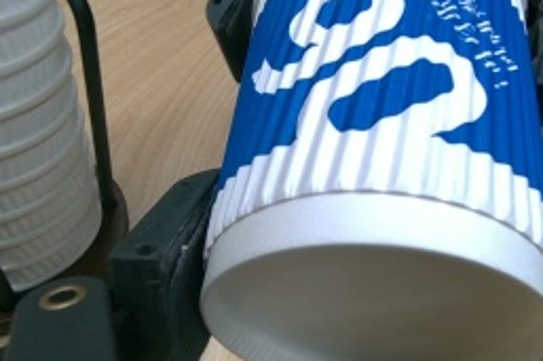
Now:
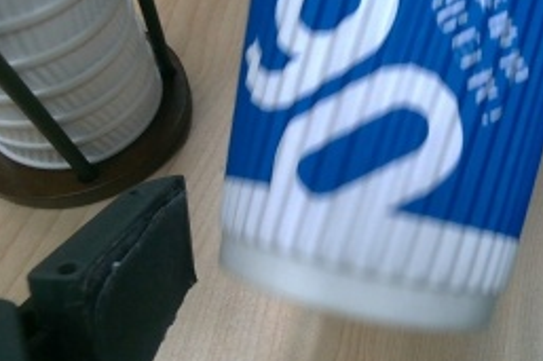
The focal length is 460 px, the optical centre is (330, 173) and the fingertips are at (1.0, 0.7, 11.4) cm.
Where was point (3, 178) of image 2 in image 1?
out of view
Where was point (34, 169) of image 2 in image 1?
out of view
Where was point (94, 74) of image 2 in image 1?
[39, 205]
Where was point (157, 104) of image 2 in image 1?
[94, 235]
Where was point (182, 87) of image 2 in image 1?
[121, 218]
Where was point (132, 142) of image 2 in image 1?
[62, 271]
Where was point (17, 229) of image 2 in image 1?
out of view
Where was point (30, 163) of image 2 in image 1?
out of view
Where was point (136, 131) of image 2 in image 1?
[68, 261]
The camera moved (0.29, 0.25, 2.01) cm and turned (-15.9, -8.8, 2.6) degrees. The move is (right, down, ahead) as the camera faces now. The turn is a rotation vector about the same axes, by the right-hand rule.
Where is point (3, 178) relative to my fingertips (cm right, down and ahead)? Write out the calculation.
In image 1: out of view, so can't triangulate
Depth: about 19.7 cm
Right of the camera: about -14.2 cm
Down from the camera: about 0.2 cm
Offset = (right, down, depth) - fingertips = (-14.2, 0.2, 19.7) - (1.0, 0.7, 11.4) = (-15.2, -0.5, 8.3) cm
Between the fingers? no
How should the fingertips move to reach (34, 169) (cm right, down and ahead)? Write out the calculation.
In image 1: out of view, so can't triangulate
Depth: about 19.8 cm
Right of the camera: about -12.9 cm
Down from the camera: about -0.2 cm
Offset = (right, down, depth) - fingertips = (-12.9, -0.2, 19.8) - (1.0, 0.7, 11.4) = (-13.9, -0.9, 8.4) cm
Between the fingers? no
